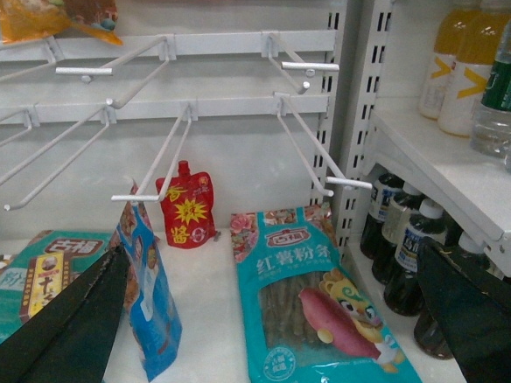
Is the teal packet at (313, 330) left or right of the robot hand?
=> right
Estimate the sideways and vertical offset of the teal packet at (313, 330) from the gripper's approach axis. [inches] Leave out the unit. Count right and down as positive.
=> (3.6, 13.0)
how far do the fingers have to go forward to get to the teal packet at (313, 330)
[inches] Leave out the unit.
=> 8.7
